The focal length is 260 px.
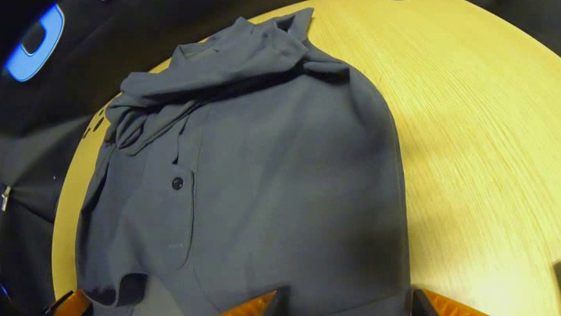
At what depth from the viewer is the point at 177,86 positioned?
12.08 inches

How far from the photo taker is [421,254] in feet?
0.447

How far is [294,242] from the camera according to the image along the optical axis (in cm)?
17.5

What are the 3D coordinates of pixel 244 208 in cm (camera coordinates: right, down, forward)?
(-3.2, 4.8, 21.2)

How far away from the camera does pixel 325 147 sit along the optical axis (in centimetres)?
21.2

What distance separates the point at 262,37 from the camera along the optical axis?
1.310ft

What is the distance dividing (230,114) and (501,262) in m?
0.315

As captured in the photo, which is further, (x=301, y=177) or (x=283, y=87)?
(x=283, y=87)

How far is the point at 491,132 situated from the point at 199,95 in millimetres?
342

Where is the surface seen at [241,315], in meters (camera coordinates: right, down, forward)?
(-0.026, 0.091, 0.107)

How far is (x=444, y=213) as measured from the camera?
0.145 m

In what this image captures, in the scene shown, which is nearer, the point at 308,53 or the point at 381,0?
the point at 308,53

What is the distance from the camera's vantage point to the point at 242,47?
40.5 centimetres

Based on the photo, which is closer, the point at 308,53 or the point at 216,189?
the point at 216,189

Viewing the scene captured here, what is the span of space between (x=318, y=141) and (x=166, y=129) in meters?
0.244

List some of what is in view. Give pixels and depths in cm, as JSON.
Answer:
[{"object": "small button", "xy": [177, 183], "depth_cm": 25.7}]

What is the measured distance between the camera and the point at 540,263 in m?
0.086

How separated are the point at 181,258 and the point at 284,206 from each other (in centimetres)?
11.7
